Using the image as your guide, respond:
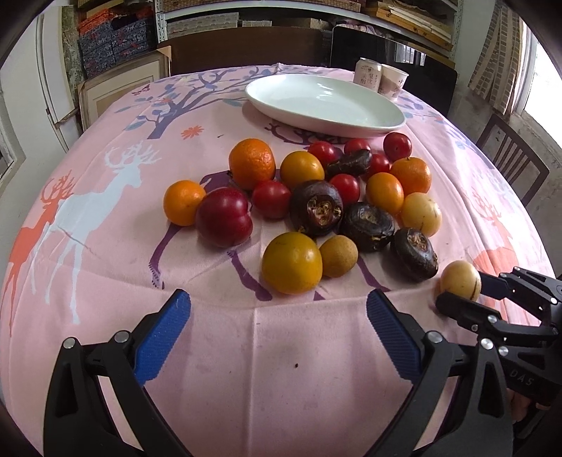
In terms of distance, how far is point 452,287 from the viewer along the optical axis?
115mm

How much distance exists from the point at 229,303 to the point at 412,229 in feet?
0.464

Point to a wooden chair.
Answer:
(511,169)

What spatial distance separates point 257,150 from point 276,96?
22.8 centimetres

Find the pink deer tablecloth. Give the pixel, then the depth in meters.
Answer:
(267, 380), 0.102 meters

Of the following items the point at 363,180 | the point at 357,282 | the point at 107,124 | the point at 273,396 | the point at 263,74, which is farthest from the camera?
the point at 263,74

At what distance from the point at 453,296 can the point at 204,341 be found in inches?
6.77

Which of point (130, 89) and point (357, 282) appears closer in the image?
point (357, 282)

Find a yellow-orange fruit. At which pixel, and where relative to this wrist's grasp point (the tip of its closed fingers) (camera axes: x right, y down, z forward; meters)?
(292,263), offset (0.008, -0.018, -0.014)

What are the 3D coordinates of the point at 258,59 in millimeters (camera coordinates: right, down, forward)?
(-103, -911, 878)

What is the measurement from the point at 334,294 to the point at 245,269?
6.3cm

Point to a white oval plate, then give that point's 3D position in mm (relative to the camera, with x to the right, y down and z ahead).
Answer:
[325,105], at (80, -213, 316)

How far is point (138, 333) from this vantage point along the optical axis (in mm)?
67

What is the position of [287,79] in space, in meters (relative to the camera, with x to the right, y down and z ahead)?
(0.018, -0.294, 0.343)

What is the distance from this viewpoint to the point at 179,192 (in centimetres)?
14.4

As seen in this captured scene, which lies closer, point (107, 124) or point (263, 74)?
point (107, 124)

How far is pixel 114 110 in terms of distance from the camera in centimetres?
34.3

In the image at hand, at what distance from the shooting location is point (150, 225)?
0.535 ft

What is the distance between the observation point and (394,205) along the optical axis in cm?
16.3

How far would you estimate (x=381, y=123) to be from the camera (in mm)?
289

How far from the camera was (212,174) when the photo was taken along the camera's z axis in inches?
7.98
